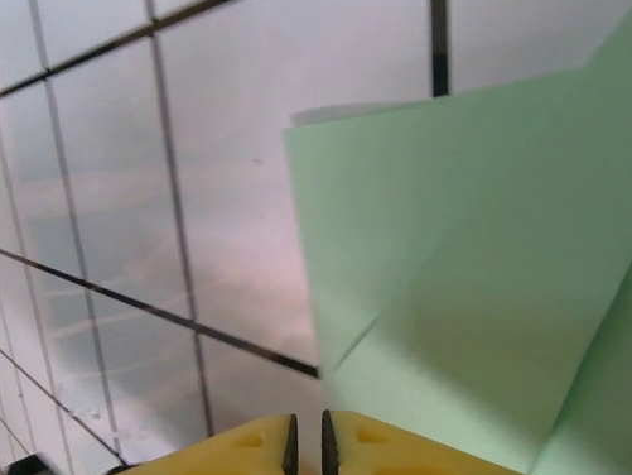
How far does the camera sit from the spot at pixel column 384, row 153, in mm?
Somewhere near 106 millimeters.

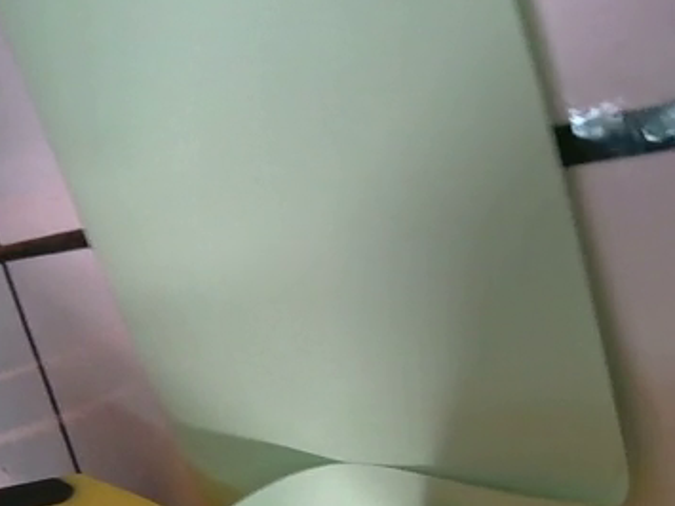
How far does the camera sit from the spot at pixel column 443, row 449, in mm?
Somewhere near 92 millimeters.

